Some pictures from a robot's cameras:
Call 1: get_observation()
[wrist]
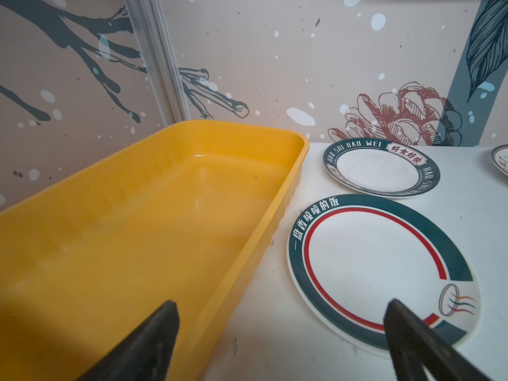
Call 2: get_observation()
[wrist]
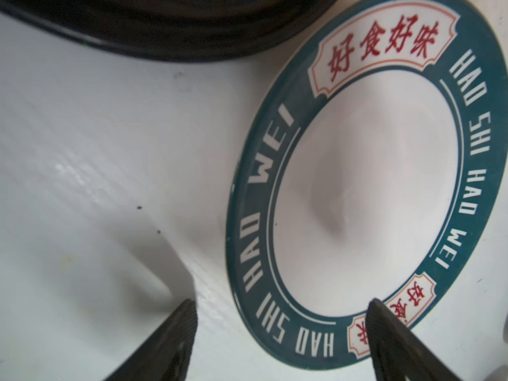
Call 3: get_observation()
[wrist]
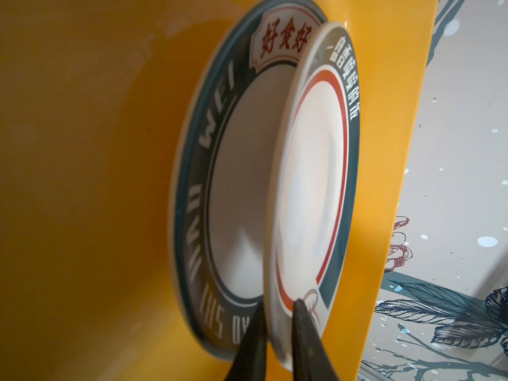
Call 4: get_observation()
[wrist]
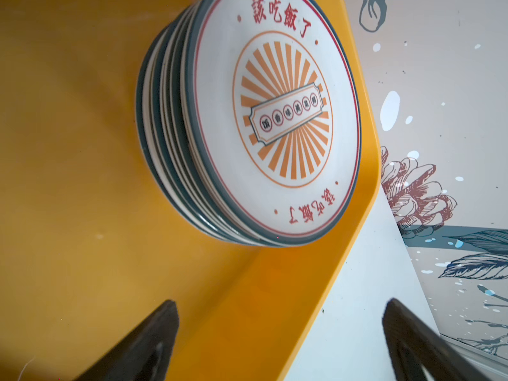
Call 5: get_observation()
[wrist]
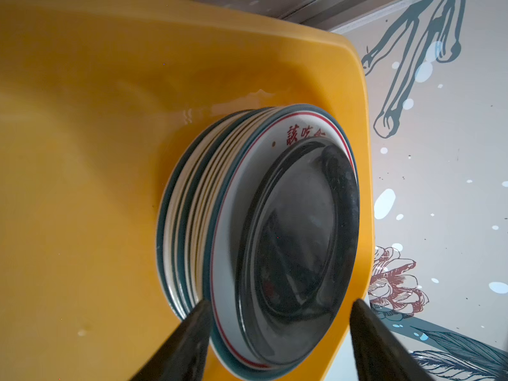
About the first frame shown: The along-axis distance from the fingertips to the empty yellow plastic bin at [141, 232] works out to 160mm.
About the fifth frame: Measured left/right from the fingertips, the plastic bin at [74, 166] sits 102mm left.
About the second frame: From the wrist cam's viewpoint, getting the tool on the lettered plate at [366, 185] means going up.
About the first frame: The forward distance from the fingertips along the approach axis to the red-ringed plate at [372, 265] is 110mm.
